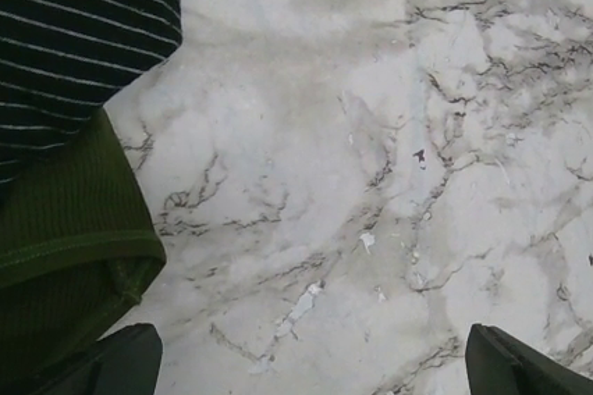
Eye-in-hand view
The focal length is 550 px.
How far from the tips of my gripper is the striped cloth seen at (17, 27)? I need it in millimeters.

100

